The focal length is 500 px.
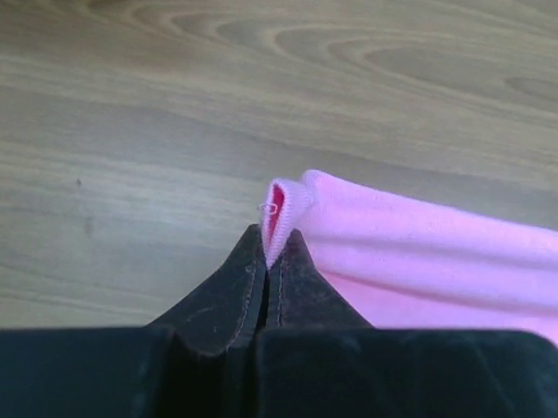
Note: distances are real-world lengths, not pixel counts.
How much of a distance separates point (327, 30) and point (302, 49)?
21 mm

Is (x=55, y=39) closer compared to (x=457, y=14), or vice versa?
(x=55, y=39)

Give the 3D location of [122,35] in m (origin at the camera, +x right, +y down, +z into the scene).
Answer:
(-0.092, -0.103, 0.294)

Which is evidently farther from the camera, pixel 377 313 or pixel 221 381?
pixel 377 313

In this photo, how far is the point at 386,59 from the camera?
31.0cm

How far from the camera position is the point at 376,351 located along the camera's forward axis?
33mm

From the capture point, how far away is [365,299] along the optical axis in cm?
25.5

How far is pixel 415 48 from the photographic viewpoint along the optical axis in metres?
0.31

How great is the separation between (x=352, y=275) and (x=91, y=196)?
149mm

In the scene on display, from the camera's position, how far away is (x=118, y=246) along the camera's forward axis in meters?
0.28

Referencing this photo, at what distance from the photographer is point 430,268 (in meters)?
0.25

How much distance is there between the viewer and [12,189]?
278 millimetres

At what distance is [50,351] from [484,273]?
255 millimetres

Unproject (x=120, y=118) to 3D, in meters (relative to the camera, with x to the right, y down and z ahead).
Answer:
(-0.091, -0.052, 0.289)

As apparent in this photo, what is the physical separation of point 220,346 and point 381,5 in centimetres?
29.7

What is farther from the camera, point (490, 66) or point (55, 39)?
point (490, 66)

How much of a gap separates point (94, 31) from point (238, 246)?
22.6cm

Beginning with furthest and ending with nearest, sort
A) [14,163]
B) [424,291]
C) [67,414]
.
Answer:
[14,163] > [424,291] > [67,414]

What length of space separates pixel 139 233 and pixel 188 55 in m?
0.11

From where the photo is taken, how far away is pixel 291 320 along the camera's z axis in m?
0.08

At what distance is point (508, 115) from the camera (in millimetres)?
314

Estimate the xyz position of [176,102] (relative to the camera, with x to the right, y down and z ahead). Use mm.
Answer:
(-60, -62, 293)

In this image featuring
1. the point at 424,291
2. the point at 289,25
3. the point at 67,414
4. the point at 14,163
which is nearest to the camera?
the point at 67,414
